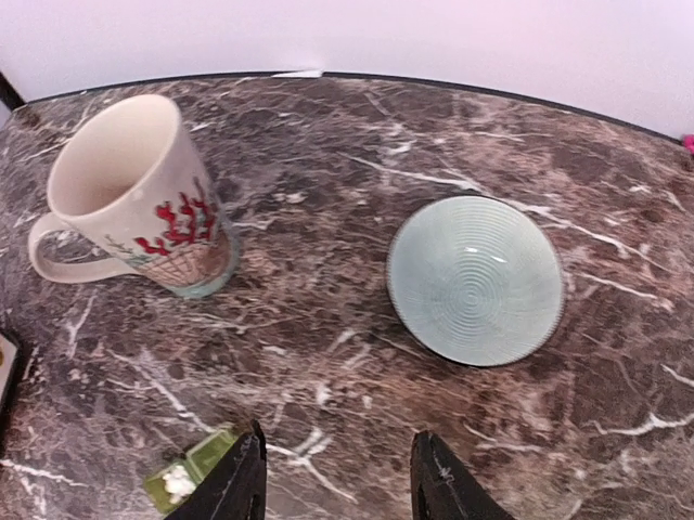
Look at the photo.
Need to know the nearer one: point (236, 478) or point (435, 358).

point (236, 478)

Point (216, 124) is how far from the camera?

about 371 mm

How far do you reckon point (216, 124) is from point (236, 478)?

about 376 mm

Estimate the depth separation of point (85, 342) relative to point (492, 394).

about 46 mm

Give me the depth of point (275, 210).

about 312 mm

What's the distance to point (479, 295) from the camera position?

about 243 mm

Point (435, 358) to point (85, 342), how far?

about 296 mm

